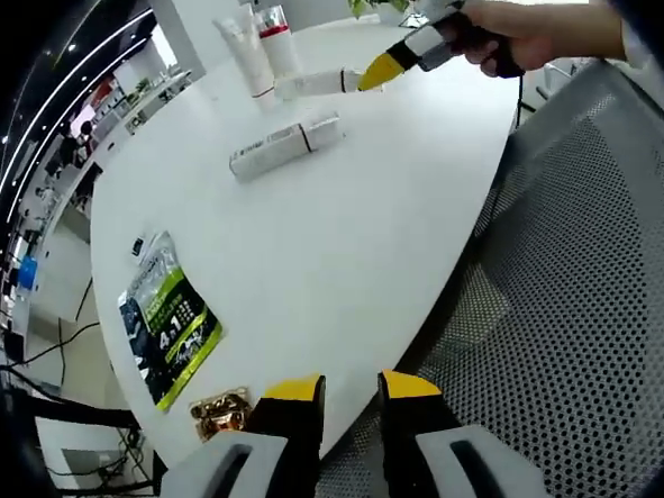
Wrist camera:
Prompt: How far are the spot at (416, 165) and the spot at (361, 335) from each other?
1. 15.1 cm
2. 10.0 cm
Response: 1

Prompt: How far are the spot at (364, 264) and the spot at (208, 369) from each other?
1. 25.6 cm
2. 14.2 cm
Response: 2

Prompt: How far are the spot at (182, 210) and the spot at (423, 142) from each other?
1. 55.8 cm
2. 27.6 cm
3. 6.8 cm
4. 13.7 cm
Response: 2

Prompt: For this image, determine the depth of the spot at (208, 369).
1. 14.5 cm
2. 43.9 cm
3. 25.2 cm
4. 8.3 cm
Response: 1

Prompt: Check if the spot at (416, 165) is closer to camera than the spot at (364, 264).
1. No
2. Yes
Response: 1

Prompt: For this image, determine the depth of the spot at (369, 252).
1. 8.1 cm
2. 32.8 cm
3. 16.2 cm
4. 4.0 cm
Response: 3

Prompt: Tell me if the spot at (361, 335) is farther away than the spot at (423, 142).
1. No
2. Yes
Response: 1

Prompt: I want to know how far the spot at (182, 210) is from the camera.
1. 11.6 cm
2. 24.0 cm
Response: 2

